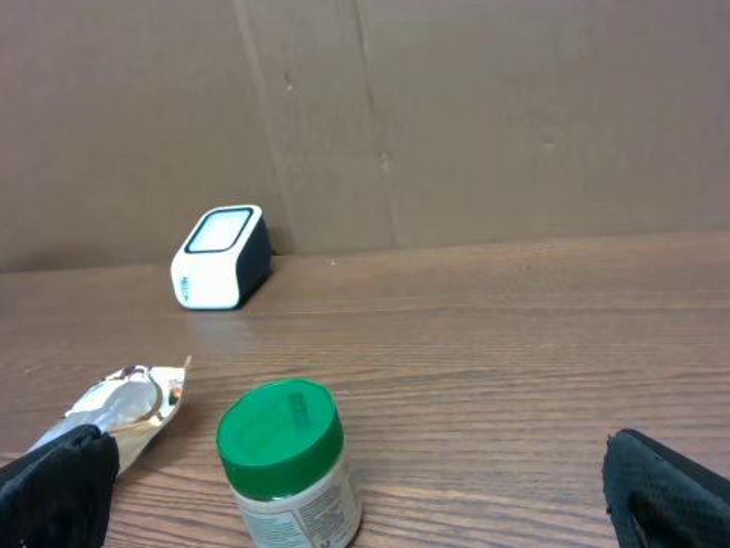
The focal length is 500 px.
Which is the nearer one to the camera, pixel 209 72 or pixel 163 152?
pixel 209 72

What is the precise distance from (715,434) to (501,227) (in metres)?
0.351

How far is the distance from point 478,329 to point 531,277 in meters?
0.110

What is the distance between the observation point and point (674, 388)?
0.346 metres

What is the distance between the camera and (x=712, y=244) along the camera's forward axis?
518 millimetres

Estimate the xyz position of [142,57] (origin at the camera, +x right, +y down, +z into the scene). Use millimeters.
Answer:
(-288, -280, 634)

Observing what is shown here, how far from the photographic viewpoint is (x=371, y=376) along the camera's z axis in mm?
421

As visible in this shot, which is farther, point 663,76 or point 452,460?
point 663,76

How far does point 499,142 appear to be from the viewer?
1.863 ft

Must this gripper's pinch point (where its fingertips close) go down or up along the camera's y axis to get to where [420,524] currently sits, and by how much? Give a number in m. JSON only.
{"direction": "down", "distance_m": 0.112}

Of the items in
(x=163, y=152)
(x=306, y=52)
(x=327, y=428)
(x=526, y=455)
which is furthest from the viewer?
(x=163, y=152)

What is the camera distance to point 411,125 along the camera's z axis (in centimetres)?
58.6

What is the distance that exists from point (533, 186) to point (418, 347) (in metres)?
0.263

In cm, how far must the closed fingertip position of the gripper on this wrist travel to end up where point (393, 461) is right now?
25.7

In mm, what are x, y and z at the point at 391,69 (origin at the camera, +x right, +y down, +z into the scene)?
(31, -234, 562)

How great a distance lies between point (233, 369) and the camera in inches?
18.49

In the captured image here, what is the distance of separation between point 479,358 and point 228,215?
372 mm

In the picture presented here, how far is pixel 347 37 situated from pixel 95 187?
460mm

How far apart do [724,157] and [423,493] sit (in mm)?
481

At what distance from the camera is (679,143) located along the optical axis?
0.520 m

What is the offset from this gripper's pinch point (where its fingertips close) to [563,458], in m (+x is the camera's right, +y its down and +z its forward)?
(0.125, 0.083, 0.215)

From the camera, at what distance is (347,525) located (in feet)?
0.905

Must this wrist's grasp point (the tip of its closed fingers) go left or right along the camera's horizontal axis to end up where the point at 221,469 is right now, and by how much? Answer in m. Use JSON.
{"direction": "left", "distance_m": 0.104}

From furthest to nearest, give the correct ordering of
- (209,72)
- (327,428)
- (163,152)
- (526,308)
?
(163,152) > (209,72) > (526,308) > (327,428)

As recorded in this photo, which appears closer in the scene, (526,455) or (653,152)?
(526,455)

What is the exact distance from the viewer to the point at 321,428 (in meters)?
0.254

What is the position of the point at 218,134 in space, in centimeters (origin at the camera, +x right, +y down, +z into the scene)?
(-19.5, -18.6, 65.7)
